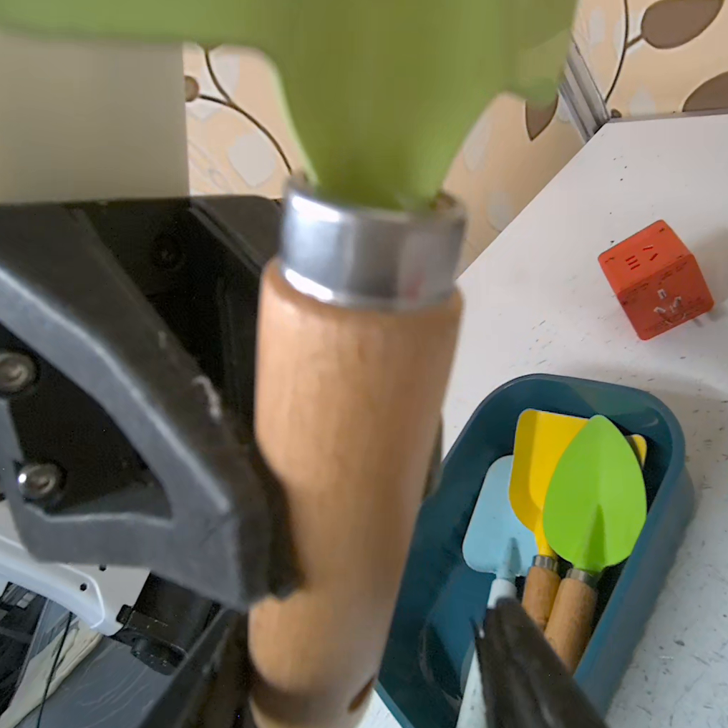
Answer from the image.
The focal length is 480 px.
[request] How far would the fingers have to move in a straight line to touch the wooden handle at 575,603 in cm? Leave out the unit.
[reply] 25.6
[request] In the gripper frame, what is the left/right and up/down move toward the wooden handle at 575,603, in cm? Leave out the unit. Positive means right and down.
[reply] 13.1, 17.0
